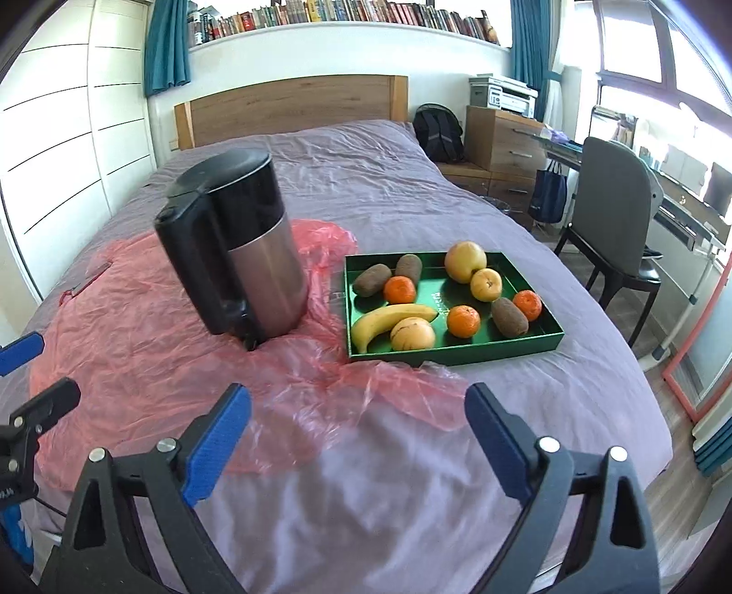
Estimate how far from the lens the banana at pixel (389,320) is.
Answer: 13.6 inches
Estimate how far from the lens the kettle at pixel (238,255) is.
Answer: 10.9 inches
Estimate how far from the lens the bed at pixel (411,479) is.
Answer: 8.3 inches
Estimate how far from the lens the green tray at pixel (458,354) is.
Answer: 12.0 inches
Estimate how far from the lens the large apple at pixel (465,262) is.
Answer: 16.0 inches
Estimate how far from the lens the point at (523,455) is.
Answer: 2.4 inches
